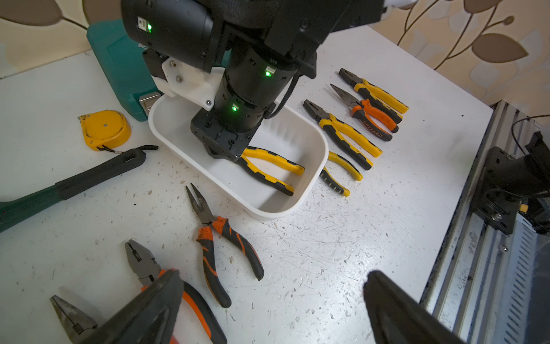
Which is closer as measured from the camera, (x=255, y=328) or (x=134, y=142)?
(x=255, y=328)

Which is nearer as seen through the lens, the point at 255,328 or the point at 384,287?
the point at 384,287

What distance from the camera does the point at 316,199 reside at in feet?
1.043

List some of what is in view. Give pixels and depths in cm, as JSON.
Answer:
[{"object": "storage box", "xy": [286, 131], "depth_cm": 33.7}]

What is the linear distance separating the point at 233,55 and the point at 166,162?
211 millimetres

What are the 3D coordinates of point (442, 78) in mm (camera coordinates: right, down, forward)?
(466, -239, 531)

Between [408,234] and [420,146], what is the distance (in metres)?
0.195

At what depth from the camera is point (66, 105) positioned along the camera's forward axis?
32.0 cm

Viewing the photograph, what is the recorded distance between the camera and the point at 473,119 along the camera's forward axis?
47.5cm

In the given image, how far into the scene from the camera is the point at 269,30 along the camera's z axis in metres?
0.125

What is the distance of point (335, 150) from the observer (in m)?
0.369

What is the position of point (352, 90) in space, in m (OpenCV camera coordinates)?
(0.184, -0.176, 0.452)

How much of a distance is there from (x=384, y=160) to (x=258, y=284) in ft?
1.017

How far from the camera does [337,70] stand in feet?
1.562

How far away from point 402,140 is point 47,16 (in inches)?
27.60

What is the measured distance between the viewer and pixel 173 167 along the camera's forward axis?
30.2 centimetres

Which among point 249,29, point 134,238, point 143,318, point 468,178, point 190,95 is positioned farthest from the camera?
point 468,178

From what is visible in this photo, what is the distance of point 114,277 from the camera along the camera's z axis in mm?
232
